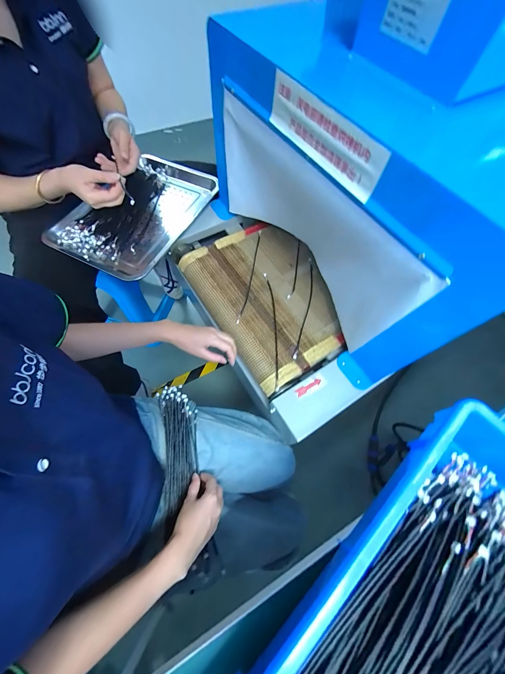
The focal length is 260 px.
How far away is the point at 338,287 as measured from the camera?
21.10 inches

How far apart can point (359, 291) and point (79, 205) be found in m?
0.685

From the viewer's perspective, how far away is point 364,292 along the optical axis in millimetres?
445

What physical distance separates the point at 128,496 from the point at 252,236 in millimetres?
605

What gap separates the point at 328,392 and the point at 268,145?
461 millimetres

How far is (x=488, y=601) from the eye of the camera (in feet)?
0.803

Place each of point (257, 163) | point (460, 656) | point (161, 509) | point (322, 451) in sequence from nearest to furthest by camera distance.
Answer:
point (460, 656) < point (161, 509) < point (257, 163) < point (322, 451)

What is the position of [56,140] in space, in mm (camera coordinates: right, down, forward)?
(-417, -419, 549)

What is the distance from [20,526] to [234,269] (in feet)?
1.775

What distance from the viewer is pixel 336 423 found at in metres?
1.106

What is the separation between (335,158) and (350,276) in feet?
0.677

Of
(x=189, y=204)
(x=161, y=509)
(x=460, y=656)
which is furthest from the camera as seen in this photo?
(x=189, y=204)

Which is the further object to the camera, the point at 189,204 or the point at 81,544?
the point at 189,204

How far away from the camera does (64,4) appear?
541 millimetres

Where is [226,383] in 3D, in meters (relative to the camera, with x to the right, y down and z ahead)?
(-0.110, 0.199, 1.098)

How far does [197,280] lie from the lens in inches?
24.36

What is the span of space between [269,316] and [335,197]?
10.43 inches

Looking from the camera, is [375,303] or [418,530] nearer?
[418,530]

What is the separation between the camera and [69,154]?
0.569m

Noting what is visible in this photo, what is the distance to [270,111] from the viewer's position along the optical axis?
398 millimetres

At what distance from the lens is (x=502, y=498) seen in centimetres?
28.3

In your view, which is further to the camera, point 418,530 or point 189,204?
point 189,204

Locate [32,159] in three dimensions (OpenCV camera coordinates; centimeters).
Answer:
(-50.1, -40.5, 58.8)
